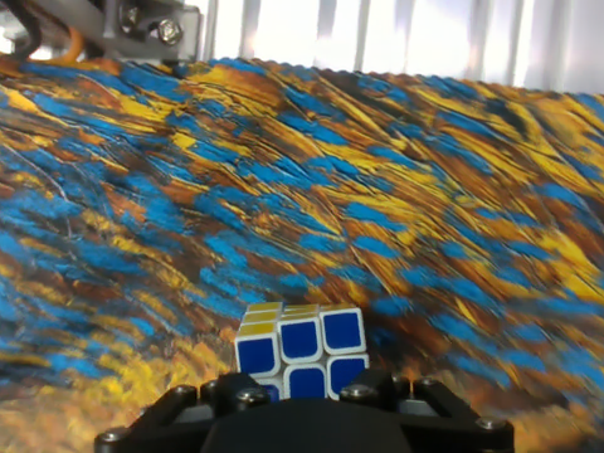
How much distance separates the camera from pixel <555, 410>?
12 in
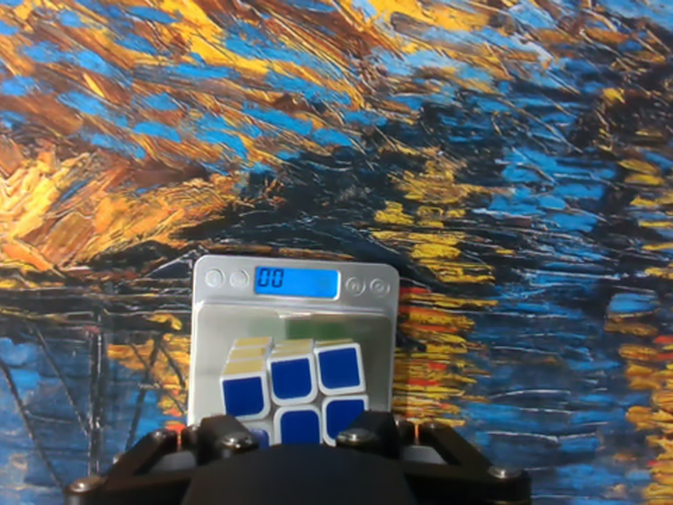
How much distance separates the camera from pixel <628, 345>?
13 in
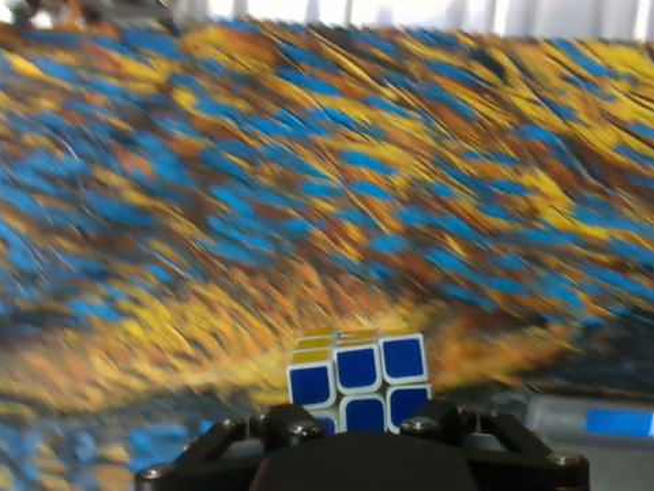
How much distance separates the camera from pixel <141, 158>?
14 in
